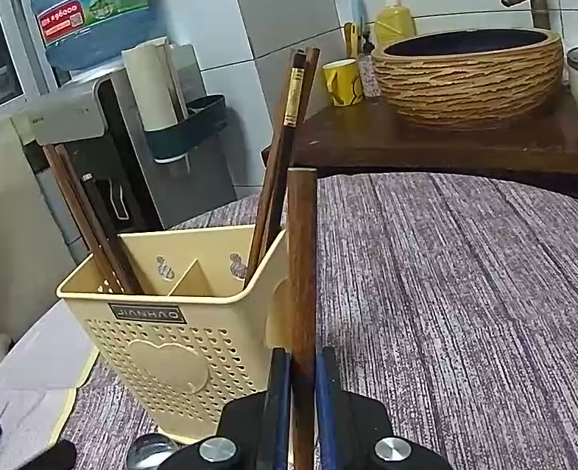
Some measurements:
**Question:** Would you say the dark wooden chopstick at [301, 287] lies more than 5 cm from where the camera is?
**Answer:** yes

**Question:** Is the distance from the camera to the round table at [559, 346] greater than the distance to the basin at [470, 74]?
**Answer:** no

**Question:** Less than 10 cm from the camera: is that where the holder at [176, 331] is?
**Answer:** no

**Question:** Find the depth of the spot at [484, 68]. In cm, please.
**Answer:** 63.8 cm

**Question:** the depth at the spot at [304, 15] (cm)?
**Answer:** 101.4 cm

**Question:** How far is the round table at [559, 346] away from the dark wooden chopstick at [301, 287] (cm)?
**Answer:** 29.8 cm

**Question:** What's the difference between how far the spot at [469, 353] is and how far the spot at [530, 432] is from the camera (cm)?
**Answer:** 7.7 cm

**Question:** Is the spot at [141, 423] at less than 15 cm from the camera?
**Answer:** no

